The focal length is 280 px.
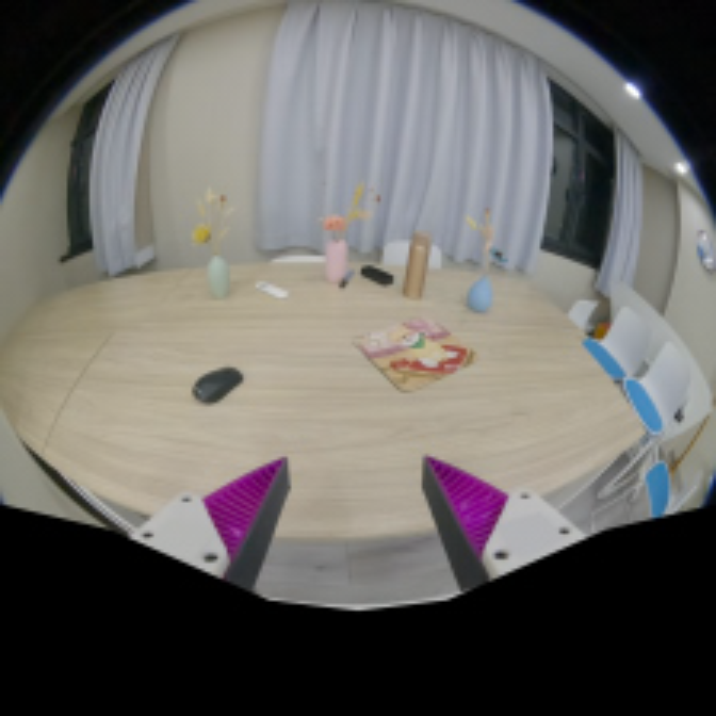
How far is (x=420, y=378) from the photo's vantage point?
57.4 cm

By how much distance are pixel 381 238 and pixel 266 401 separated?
3.913 feet

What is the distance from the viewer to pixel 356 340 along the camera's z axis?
66.0 cm

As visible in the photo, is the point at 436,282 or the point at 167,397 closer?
the point at 167,397

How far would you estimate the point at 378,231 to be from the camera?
139.3cm

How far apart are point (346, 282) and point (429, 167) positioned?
0.874 m

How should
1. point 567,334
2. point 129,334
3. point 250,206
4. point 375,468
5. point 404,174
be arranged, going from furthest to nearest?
point 250,206, point 404,174, point 567,334, point 129,334, point 375,468

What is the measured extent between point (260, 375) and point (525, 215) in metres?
1.745

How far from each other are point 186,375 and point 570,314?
1.852 meters

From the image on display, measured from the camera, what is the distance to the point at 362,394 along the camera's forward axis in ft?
1.735

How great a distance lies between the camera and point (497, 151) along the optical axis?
1069 mm

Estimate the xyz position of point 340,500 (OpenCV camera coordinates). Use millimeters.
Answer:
(-25, 202, 358)

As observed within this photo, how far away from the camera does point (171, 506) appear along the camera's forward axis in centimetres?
8.1

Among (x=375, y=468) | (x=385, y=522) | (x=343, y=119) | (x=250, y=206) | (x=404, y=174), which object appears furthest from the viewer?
(x=250, y=206)

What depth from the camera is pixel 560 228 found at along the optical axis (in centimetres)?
160.8

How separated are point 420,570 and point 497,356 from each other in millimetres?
886

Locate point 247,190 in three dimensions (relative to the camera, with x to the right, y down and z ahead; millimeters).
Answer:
(-575, -867, 1181)

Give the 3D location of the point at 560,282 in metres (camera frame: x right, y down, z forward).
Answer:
(1.602, -0.586, 1.721)

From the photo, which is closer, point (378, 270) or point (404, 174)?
point (378, 270)

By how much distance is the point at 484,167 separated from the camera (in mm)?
1150

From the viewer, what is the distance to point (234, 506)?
99 millimetres

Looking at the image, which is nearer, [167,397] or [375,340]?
[167,397]

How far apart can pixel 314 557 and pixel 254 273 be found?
1.121 meters
